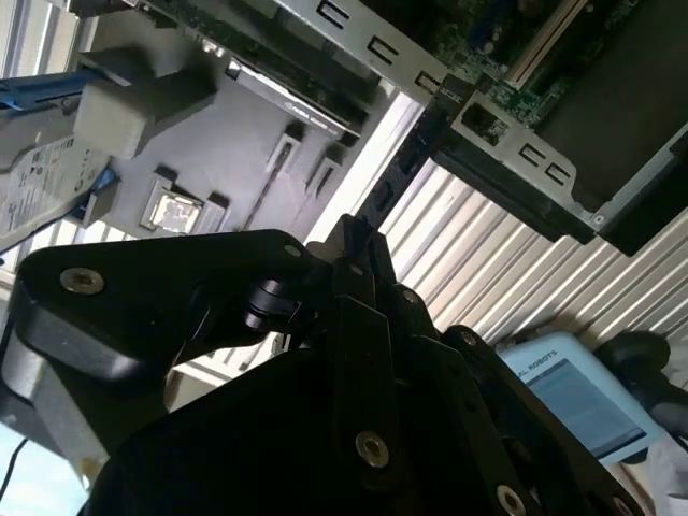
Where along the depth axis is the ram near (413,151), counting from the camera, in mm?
Roughly 145 mm.
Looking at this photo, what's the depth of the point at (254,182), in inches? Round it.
Roughly 14 in.
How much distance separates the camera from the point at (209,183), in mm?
Roughly 353 mm.
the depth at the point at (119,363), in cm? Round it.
Roughly 7 cm.
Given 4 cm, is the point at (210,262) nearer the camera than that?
No.
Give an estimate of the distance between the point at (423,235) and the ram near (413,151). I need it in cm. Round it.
Roughly 24 cm.
